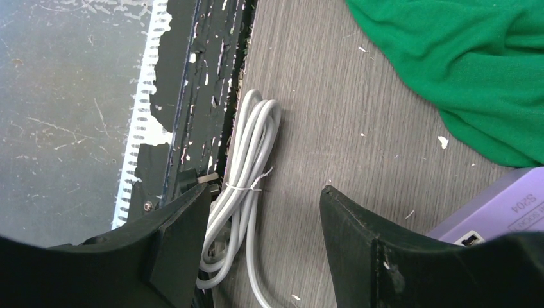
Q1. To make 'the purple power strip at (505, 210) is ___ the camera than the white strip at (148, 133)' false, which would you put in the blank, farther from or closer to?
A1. farther from

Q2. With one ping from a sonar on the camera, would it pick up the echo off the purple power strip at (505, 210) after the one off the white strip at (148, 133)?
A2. no

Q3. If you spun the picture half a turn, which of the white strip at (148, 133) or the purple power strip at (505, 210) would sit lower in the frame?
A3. the white strip

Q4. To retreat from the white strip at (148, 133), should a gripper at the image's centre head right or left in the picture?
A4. right

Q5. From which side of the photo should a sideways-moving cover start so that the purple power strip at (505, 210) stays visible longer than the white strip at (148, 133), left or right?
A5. left

